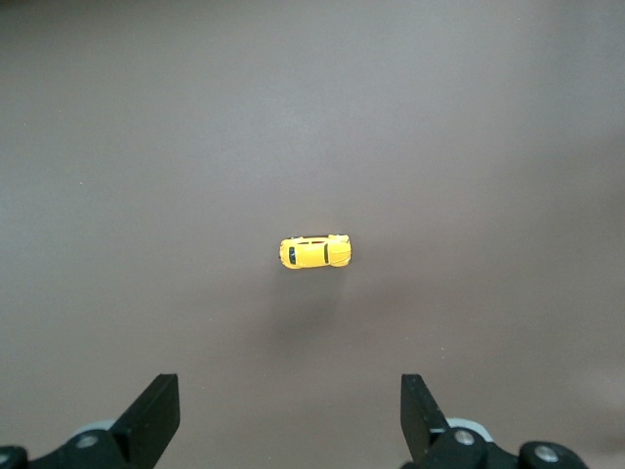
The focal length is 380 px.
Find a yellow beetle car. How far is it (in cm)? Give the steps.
Position in the image: (305, 251)
Opposite edges: (279, 253), (350, 249)
Apparent span = sqrt((350 - 279)^2 + (253 - 249)^2) = 71 px
Actual span ≈ 10.5 cm
Distance from the camera = focal length * actual span / apparent span = 380 * 10.5 / 71 = 56.2 cm
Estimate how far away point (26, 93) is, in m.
0.543
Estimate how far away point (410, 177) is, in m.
0.565
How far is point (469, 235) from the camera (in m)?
0.579
